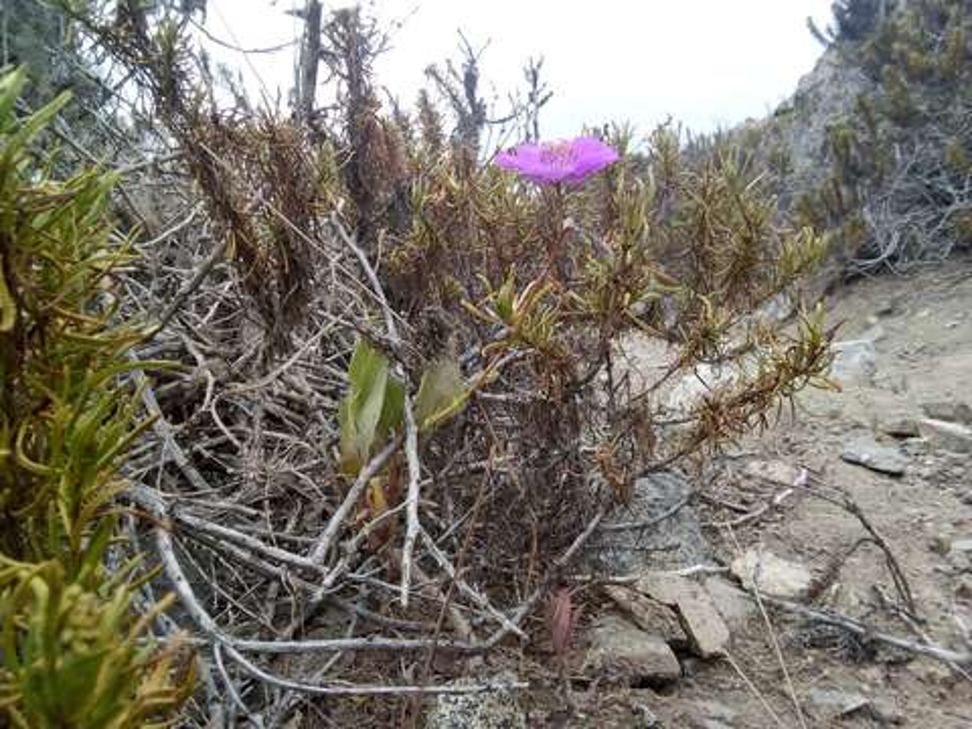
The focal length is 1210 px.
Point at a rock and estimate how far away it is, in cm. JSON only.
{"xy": [655, 537], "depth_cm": 56.7}
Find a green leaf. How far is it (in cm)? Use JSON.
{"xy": [367, 408], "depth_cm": 46.2}
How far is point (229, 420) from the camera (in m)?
0.568
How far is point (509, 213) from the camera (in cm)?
53.9
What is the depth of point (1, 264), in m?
0.291
